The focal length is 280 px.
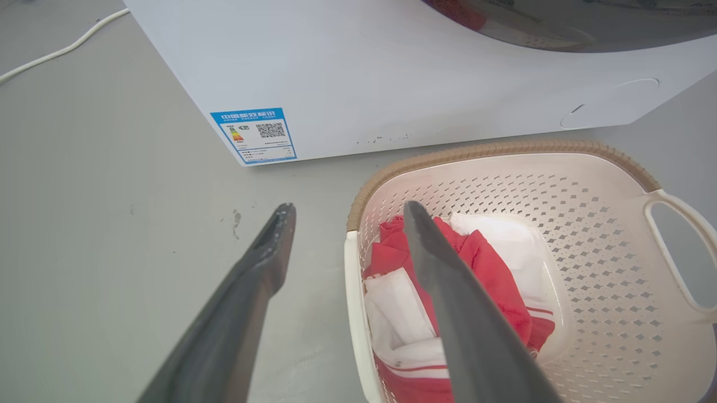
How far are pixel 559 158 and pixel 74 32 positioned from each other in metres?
0.92

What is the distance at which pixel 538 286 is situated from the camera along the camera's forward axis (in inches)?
13.34

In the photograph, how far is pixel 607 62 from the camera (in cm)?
27.3

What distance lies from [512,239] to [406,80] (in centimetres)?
25.3

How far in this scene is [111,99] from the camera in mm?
475

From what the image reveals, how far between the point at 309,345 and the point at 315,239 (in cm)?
12.7

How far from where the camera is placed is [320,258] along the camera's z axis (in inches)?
14.20

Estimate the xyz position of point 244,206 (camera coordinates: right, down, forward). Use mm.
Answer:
(-160, 19, 391)

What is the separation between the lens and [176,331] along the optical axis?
33.1 cm

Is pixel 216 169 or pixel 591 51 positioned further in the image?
pixel 216 169

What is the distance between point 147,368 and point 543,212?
1.705 ft

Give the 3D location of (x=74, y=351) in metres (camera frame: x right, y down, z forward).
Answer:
(-0.359, 0.202, 0.324)

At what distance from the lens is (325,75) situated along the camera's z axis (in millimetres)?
239

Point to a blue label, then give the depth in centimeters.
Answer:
(255, 134), 31.0 centimeters

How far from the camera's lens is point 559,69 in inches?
10.72

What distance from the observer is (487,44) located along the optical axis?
0.23 m

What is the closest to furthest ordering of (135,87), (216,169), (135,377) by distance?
1. (135,377)
2. (216,169)
3. (135,87)

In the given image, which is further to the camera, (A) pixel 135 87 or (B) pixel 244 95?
(A) pixel 135 87
